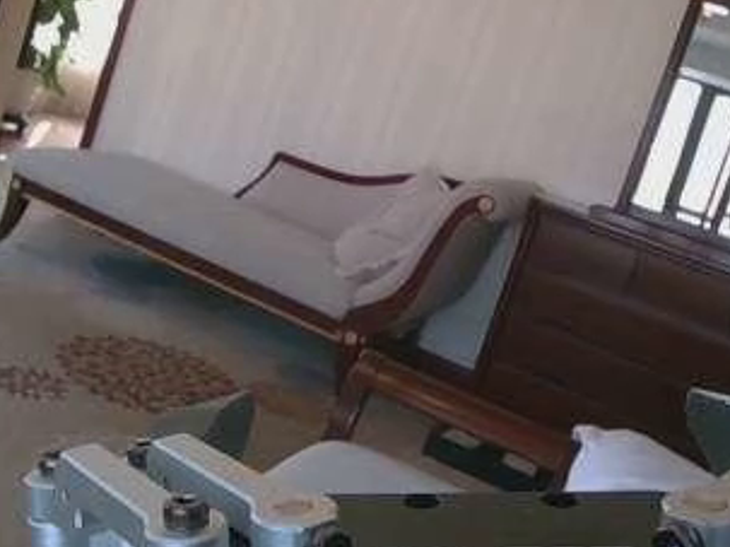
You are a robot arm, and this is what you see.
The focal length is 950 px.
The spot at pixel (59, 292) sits 3.41 metres from the camera.
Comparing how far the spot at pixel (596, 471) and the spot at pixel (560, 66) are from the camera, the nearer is the spot at pixel (596, 471).
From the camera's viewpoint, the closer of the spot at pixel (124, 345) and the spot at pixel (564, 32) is the spot at pixel (124, 345).
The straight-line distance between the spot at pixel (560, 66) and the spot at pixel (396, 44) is 0.69 metres.
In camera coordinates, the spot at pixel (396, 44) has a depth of 3.86 metres.
